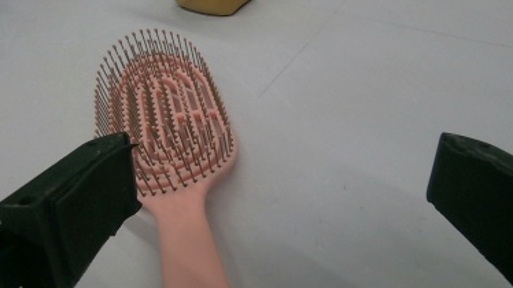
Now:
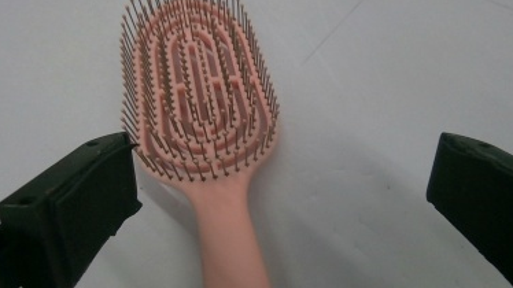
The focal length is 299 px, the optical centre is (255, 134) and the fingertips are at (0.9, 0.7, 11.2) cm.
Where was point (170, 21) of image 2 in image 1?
[139, 73]
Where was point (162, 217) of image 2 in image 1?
[132, 240]
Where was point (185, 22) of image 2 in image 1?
[153, 73]
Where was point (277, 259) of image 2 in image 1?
[239, 265]
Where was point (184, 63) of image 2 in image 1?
[152, 105]
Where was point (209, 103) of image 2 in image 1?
[172, 133]
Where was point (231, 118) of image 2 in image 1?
[191, 143]
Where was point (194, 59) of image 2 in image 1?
[160, 101]
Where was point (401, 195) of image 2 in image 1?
[358, 193]
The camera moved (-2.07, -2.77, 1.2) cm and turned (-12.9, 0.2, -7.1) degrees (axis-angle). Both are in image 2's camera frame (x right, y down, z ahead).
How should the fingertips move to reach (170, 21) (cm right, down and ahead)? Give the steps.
Same point in image 1: (139, 73)
Lens distortion: small
With the camera's turn undone = (139, 73) rotated by (12.9, -0.2, 7.1) degrees = (142, -18)
Disparity in y = -18 − 21 = -39 px
Pixels from centre = -18 − 134 = -152 px
Depth = (focal length × move down − pixels from centre × move ahead) / disparity = (299 × (-2.77) − (-152) × 1.2) / (-39) = (-828.23 − (-182.4)) / (-39) = -645.83 / (-39) = 16.6 cm
Right of the camera = (x − centre x) × depth / focal length = (170 − 255) × 16.6 / 299 = -4.7 cm
Down from the camera = (y − centre y) × depth / focal length = (21 − 134) × 16.6 / 299 = -6.3 cm
From the fingertips = (right, down, depth) − fingertips = (-4.7, -6.3, 16.6) − (0.9, 0.7, 11.2) = (-5.6, -7.0, 5.4) cm
Between the fingers? no
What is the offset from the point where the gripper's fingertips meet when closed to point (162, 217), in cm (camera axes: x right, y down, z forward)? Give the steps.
Same point in image 1: (132, 240)
Lens distortion: small
With the camera's turn undone = (132, 240) rotated by (12.9, -0.2, 7.1) degrees = (129, 154)
Disparity in y = 154 − 217 = -63 px
Pixels from centre = 154 − 134 = 20 px
Depth = (focal length × move down − pixels from centre × move ahead) / disparity = (299 × (-2.77) − 20 × 1.2) / (-63) = (-828.23 − 24) / (-63) = -852.23 / (-63) = 13.5 cm
Right of the camera = (x − centre x) × depth / focal length = (162 − 255) × 13.5 / 299 = -4.2 cm
Down from the camera = (y − centre y) × depth / focal length = (217 − 134) × 13.5 / 299 = 3.7 cm
From the fingertips = (right, down, depth) − fingertips = (-4.2, 3.7, 13.5) − (0.9, 0.7, 11.2) = (-5.1, 3.0, 2.3) cm
Between the fingers? no
